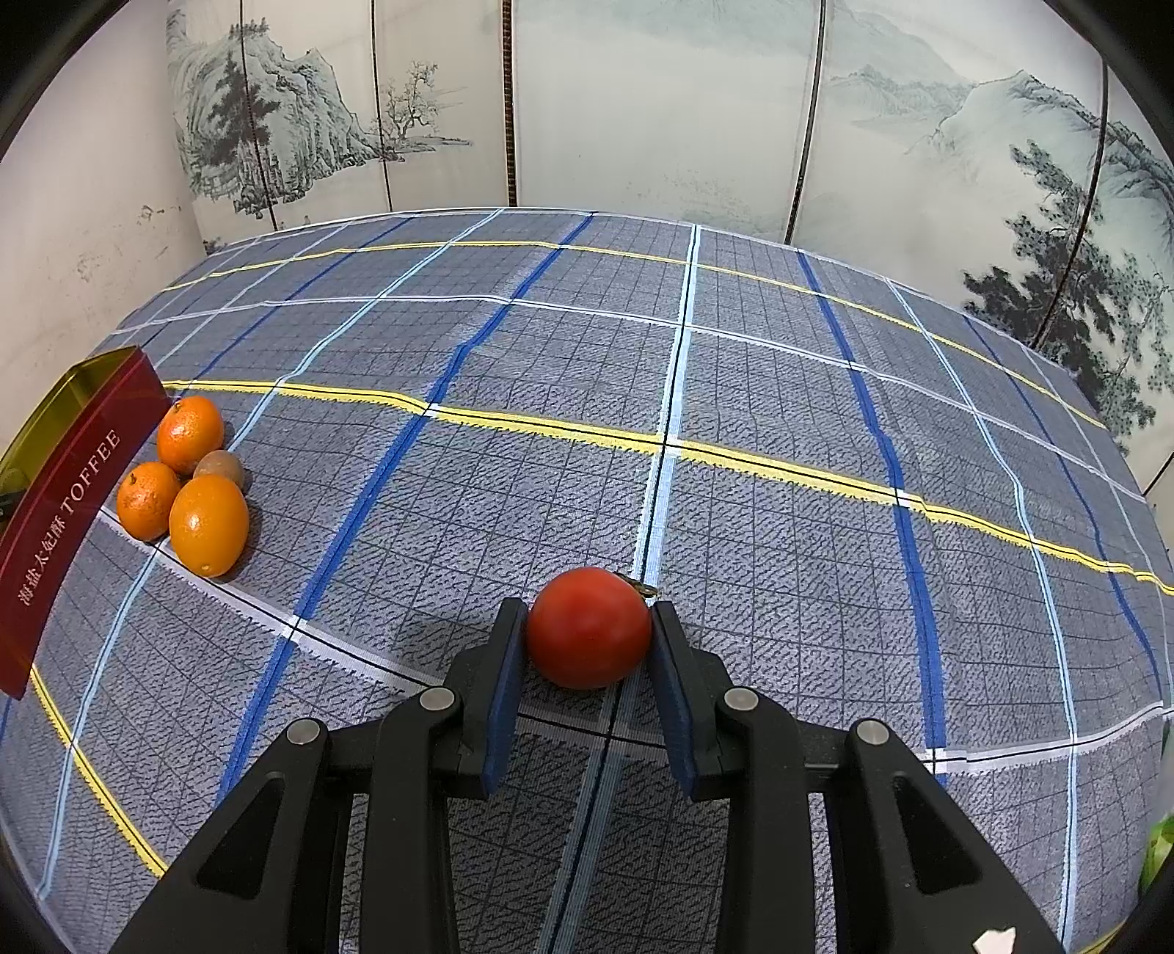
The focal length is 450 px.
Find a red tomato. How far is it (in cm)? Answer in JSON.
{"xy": [589, 628], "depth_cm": 9.9}
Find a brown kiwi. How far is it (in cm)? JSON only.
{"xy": [219, 465], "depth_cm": 14.1}
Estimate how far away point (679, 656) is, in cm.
9.0
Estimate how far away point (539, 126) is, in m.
0.569
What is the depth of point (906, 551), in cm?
14.2
